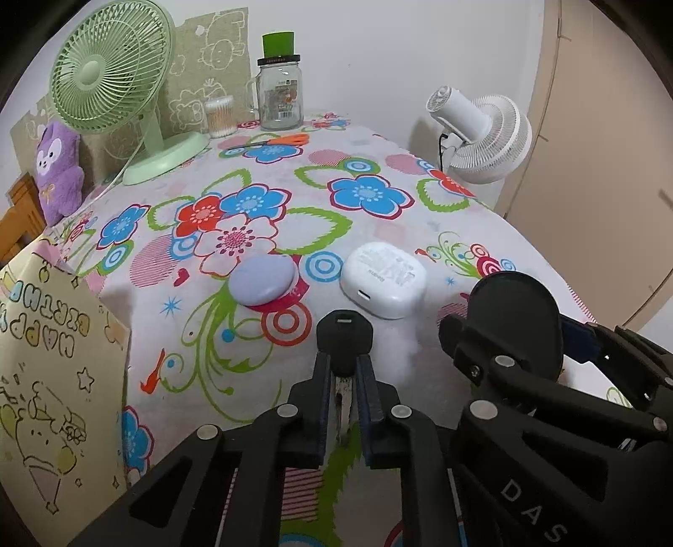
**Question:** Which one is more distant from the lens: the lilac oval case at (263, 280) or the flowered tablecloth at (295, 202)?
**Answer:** The flowered tablecloth

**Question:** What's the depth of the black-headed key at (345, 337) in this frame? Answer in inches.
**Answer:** Approx. 5.1in

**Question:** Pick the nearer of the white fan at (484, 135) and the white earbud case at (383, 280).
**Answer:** The white earbud case

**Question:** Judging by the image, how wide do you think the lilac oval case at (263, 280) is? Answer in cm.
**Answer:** Approx. 4.5cm

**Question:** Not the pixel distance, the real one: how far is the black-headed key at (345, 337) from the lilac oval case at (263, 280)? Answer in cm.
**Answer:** Approx. 6.4cm

